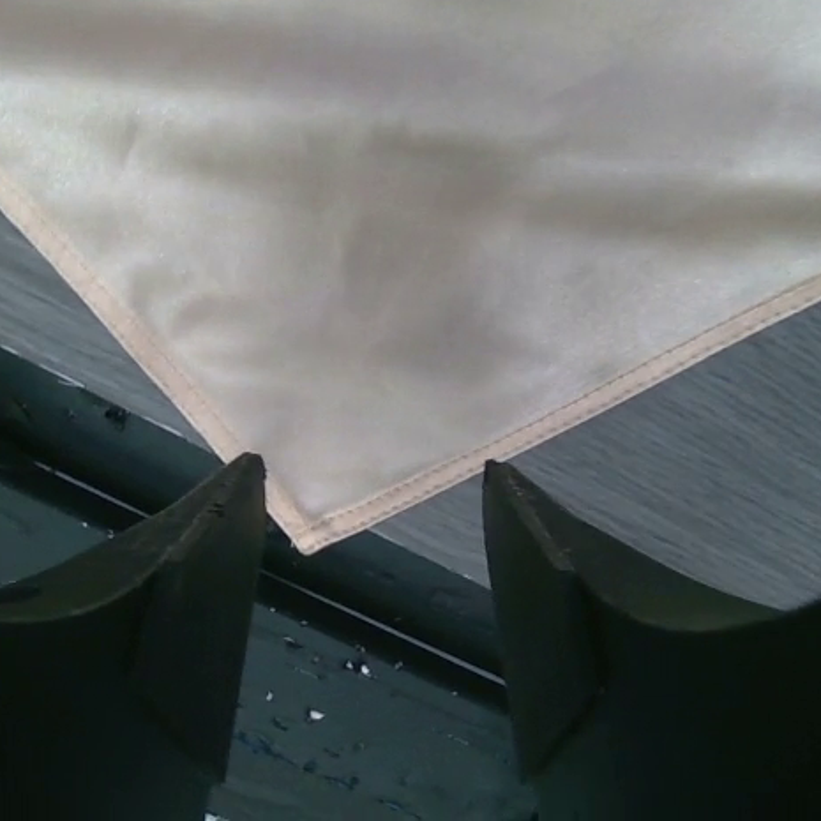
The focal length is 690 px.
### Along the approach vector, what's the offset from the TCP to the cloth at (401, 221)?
2.0 in more.

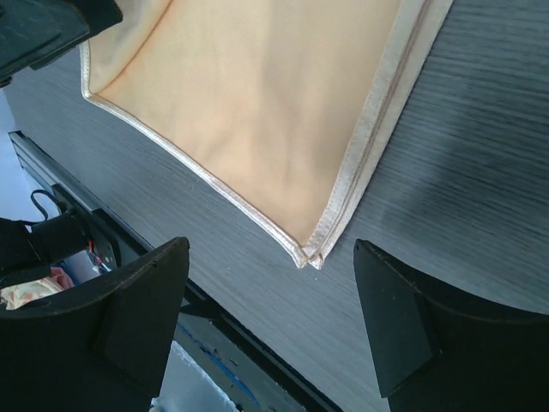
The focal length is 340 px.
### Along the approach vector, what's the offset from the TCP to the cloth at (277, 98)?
2.8 in more.

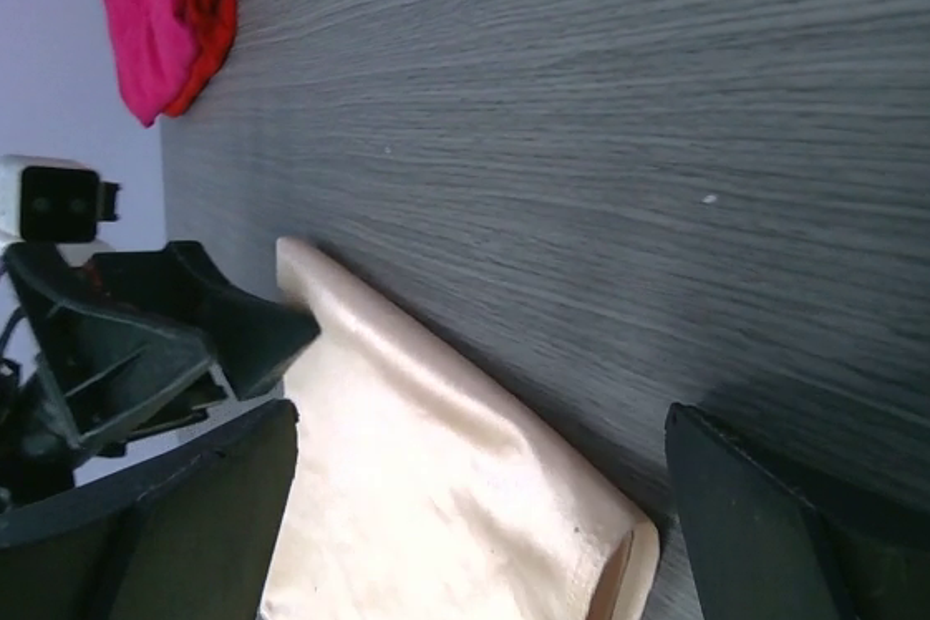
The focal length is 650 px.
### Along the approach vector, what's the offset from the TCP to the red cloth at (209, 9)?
13.3 in more.

